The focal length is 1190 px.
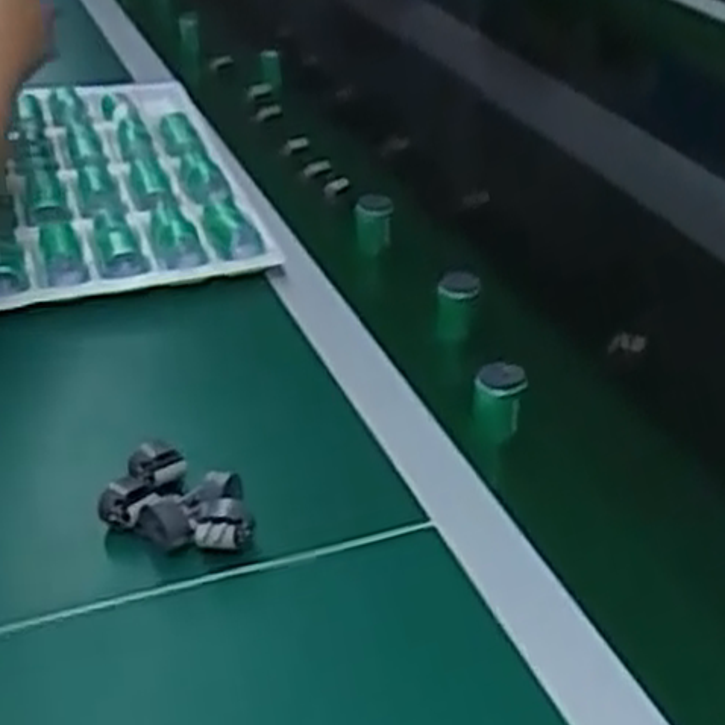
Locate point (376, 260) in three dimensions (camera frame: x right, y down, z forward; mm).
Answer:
(11, -79, 934)

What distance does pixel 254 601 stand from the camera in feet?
1.993

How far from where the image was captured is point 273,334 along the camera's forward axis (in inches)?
32.62

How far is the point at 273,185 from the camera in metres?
1.045

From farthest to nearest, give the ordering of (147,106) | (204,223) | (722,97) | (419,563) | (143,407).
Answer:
(722,97), (147,106), (204,223), (143,407), (419,563)

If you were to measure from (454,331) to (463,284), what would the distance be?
0.032 meters

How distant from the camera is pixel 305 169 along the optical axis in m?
0.997

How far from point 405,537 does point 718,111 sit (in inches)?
51.59

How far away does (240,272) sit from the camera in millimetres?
847

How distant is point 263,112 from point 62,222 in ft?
0.822

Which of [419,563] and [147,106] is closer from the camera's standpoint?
[419,563]

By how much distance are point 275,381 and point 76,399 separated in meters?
0.137

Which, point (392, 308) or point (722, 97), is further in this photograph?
point (722, 97)

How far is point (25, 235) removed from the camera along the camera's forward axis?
2.945 feet

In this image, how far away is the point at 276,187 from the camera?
1042mm

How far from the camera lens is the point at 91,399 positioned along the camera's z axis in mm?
811

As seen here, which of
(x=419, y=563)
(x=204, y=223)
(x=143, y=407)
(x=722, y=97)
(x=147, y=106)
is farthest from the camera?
(x=722, y=97)

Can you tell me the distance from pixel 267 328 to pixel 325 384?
0.231 feet

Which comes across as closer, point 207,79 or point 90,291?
point 90,291

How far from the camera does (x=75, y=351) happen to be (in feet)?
2.708

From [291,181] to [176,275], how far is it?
204 mm

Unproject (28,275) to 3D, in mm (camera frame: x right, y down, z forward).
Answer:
(-240, -62, 854)

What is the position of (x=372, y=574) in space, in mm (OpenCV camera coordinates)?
(5, 111, 619)
